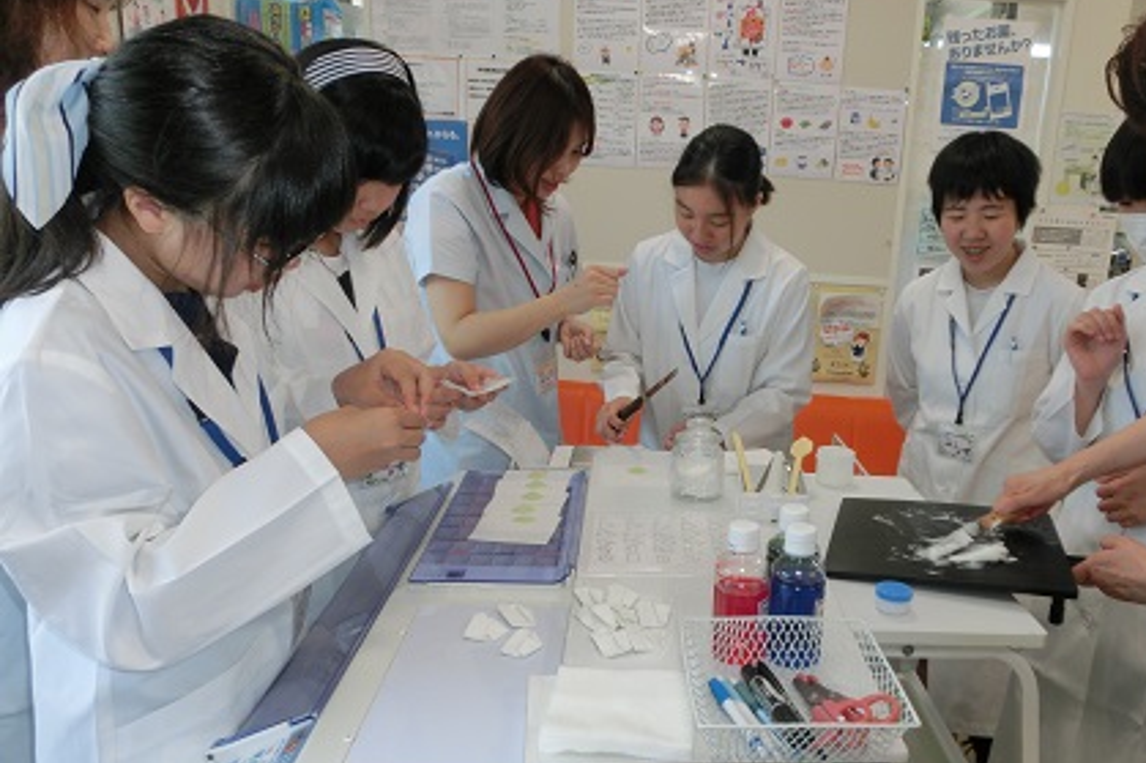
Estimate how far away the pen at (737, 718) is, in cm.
85.7
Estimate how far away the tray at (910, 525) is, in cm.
131.7
